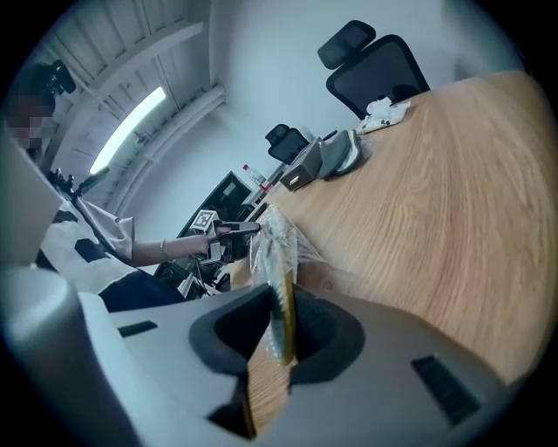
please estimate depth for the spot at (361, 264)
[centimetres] Estimated at 12.4 centimetres.
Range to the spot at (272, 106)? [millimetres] Close to 1486 millimetres.
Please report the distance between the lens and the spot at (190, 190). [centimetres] The depth is 237.5 centimetres.
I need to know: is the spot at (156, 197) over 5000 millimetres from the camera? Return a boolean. False
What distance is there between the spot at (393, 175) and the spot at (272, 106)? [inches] approx 81.0 inches
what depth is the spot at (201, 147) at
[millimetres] 2293 millimetres, roughly.
